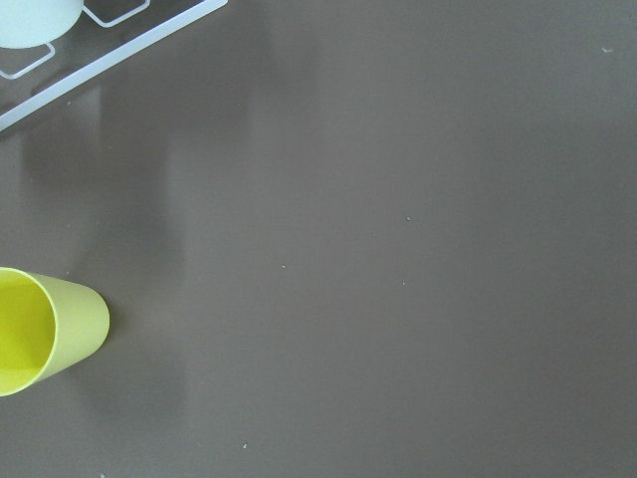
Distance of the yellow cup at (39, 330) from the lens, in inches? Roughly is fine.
Looks like 14 inches.

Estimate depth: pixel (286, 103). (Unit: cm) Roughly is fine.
The camera is 36 centimeters from pixel (286, 103).

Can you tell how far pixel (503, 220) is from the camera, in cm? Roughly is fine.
34 centimeters.

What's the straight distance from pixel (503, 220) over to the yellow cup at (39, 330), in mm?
I'd say 356 millimeters.

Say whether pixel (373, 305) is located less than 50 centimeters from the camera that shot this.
Yes.

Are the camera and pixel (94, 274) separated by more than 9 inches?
Yes.

